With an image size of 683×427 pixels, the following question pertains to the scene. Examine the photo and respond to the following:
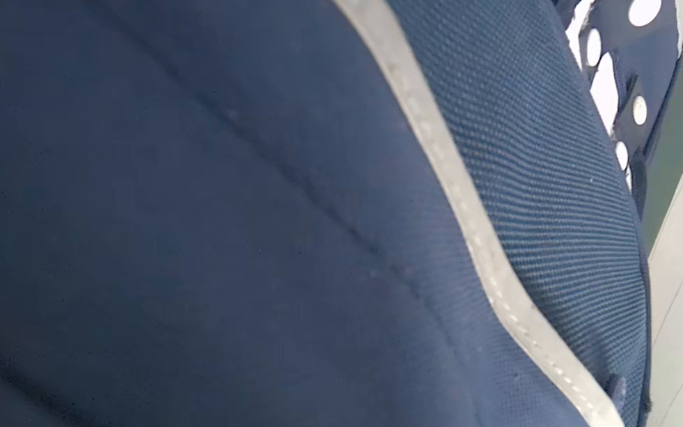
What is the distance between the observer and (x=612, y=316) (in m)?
0.126

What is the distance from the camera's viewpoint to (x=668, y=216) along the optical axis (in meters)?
0.646

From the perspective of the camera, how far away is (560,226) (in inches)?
4.41

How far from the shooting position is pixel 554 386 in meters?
0.109

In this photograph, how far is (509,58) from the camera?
9.3cm

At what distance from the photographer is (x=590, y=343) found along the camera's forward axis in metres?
0.121

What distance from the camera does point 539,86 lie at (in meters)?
0.102

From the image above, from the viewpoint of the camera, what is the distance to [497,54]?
0.090 m
